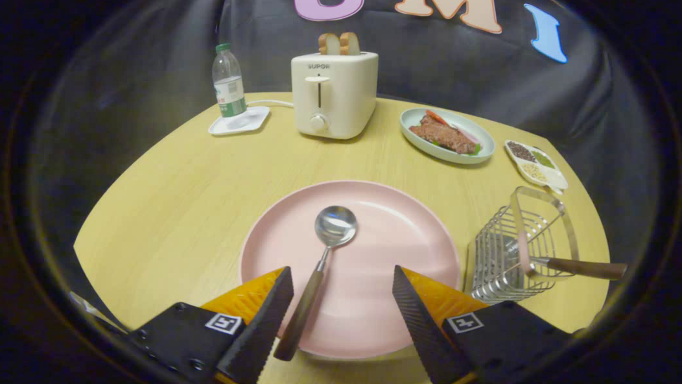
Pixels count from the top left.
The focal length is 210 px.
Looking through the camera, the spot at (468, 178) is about 30 cm away.
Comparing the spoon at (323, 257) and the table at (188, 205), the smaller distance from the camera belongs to the spoon.
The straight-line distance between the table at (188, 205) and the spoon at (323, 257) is 24 cm.
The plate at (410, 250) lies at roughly 21 cm from the camera.
